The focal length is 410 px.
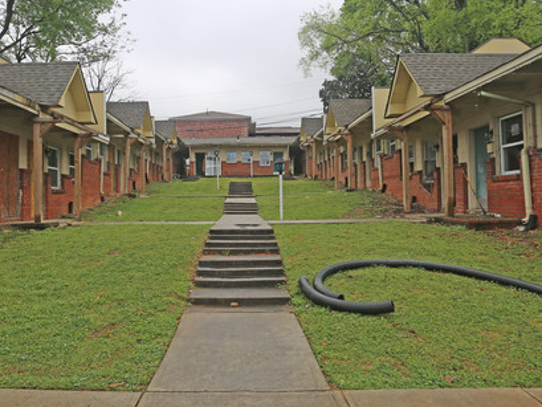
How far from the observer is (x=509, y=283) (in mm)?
5906

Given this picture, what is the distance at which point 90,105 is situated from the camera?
46.1 feet

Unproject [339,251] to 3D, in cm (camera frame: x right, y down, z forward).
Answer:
(126, 89, 780)

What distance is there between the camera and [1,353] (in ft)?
12.6

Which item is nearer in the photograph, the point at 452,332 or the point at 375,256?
the point at 452,332

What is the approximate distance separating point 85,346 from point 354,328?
2.81m

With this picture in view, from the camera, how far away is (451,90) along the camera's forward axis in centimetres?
1074

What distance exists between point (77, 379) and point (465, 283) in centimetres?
514

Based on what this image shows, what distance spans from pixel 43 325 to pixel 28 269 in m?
2.52

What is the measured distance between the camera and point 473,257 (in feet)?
24.3

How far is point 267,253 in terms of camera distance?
7922mm

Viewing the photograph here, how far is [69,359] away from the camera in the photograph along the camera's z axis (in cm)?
374

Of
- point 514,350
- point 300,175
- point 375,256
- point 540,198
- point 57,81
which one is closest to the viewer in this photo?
point 514,350

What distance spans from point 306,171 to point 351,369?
34882 millimetres

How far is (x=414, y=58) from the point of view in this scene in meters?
13.4

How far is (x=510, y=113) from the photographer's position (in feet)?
34.8

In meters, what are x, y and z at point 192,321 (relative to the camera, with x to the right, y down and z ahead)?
(-0.96, 1.43, 4.95)

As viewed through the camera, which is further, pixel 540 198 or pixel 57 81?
pixel 57 81

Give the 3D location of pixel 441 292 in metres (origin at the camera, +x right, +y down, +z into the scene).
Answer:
(2.24, 1.17, 5.63)

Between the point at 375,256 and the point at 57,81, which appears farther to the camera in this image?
the point at 57,81

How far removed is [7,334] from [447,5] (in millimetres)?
24819

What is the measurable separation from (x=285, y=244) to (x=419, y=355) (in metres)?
4.62

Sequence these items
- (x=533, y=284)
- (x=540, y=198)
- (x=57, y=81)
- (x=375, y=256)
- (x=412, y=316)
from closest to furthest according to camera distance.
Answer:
(x=412, y=316), (x=533, y=284), (x=375, y=256), (x=540, y=198), (x=57, y=81)
